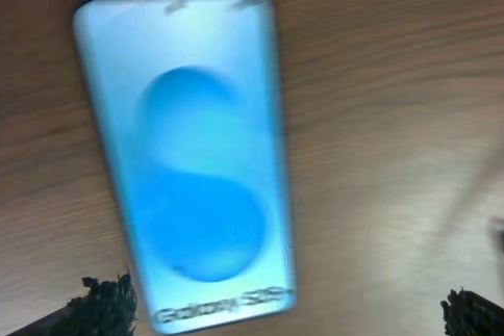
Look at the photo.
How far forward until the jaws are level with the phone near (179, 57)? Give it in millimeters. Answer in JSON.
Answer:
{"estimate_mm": 85}
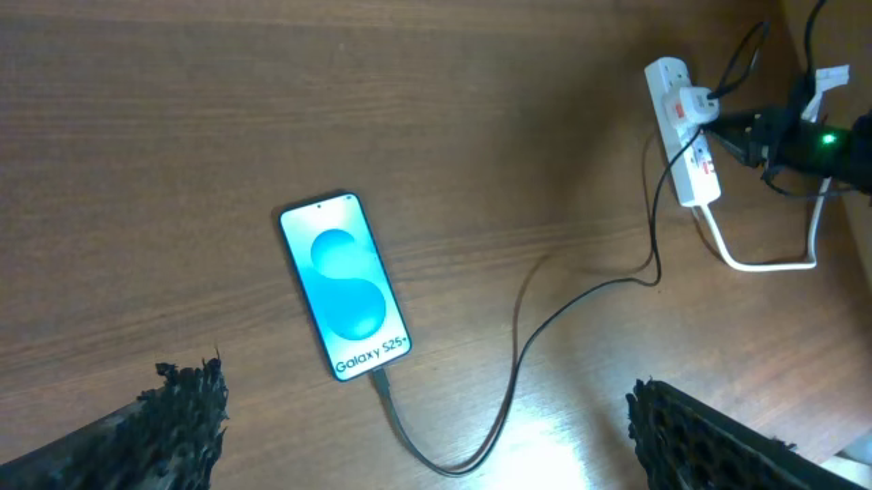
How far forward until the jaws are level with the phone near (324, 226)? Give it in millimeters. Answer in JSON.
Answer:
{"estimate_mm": 294}
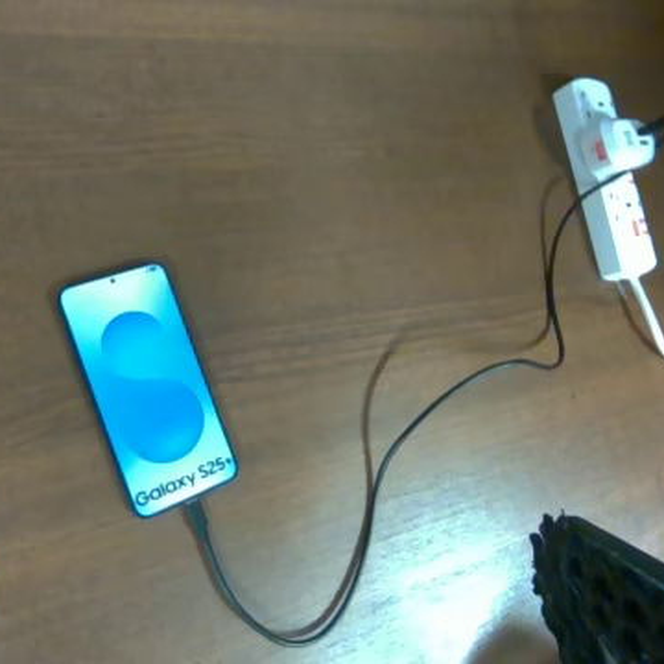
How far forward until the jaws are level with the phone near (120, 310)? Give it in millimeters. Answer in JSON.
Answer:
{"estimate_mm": 293}
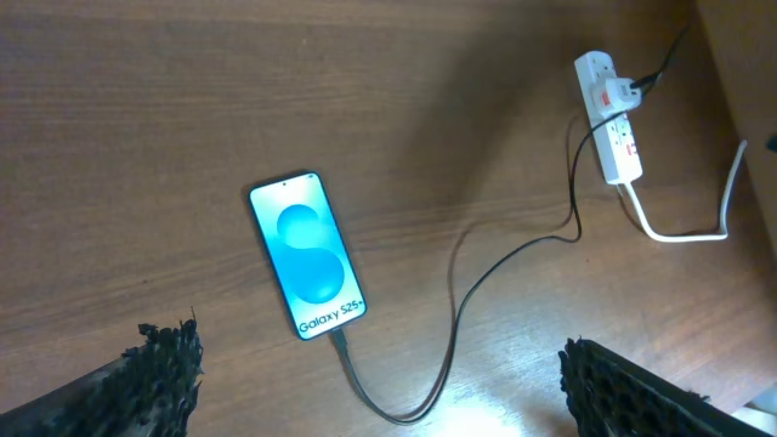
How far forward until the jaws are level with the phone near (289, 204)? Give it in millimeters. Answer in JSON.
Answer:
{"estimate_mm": 293}
